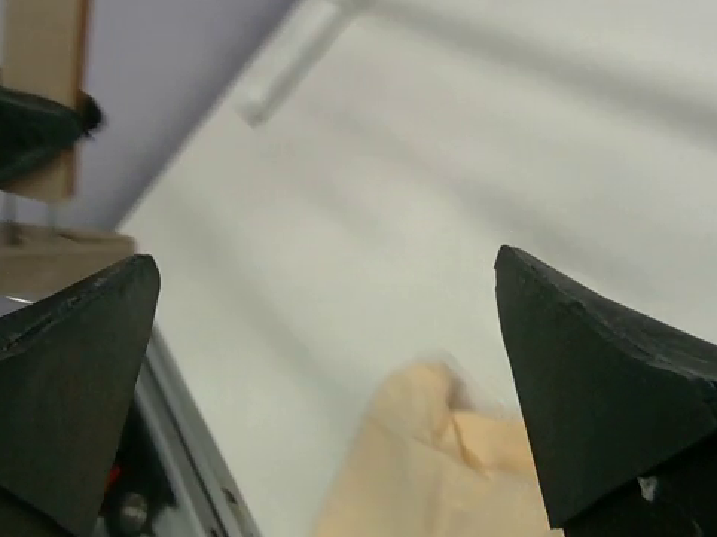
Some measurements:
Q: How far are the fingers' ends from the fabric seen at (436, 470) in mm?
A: 269 mm
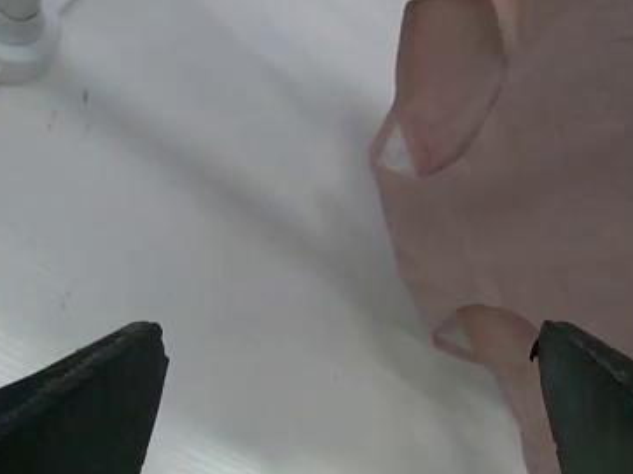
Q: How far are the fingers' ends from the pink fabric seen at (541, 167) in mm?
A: 222 mm
